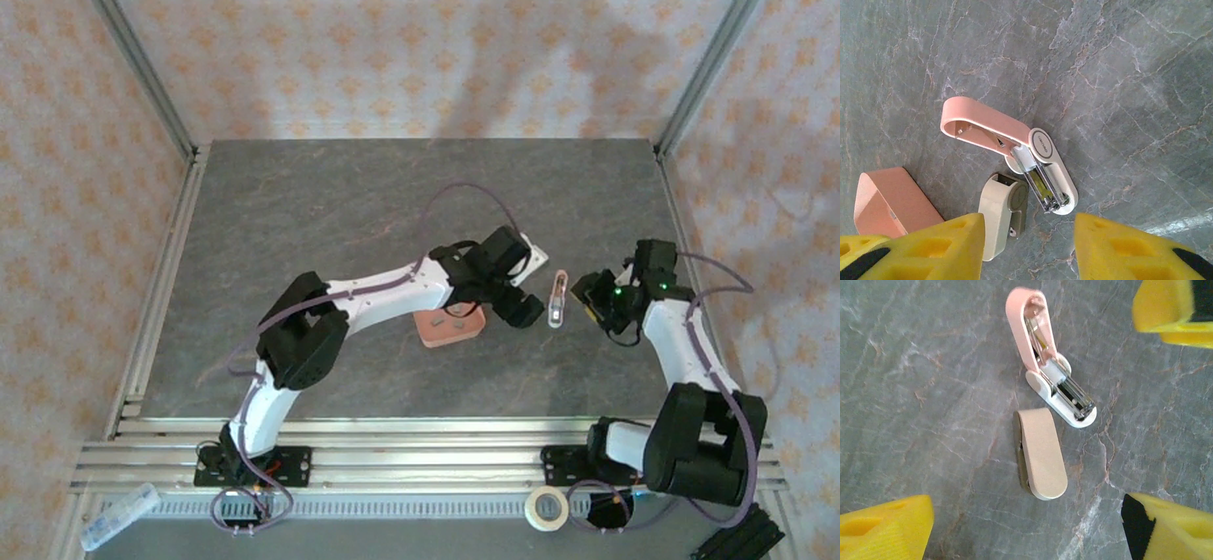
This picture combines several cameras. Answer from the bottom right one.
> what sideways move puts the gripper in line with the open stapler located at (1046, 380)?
Right: 0.014 m.
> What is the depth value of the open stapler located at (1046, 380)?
~0.173 m.
